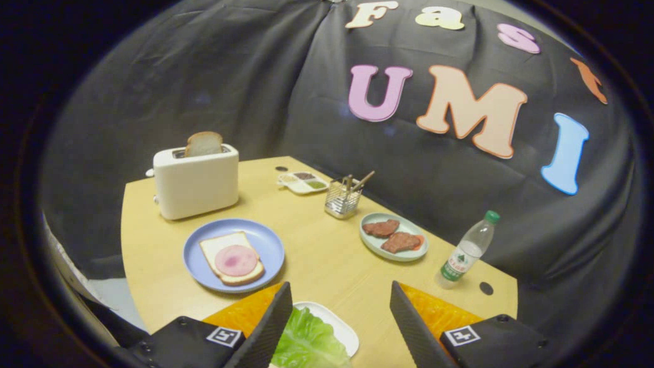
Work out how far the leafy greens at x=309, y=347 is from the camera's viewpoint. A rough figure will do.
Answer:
approx. 21 centimeters
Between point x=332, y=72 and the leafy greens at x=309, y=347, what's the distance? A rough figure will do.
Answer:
approx. 117 centimeters
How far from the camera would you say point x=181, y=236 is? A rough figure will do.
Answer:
approx. 39 centimeters
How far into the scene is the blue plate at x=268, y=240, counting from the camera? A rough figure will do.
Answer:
approx. 43 centimeters
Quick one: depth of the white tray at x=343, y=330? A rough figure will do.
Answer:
approx. 25 centimeters
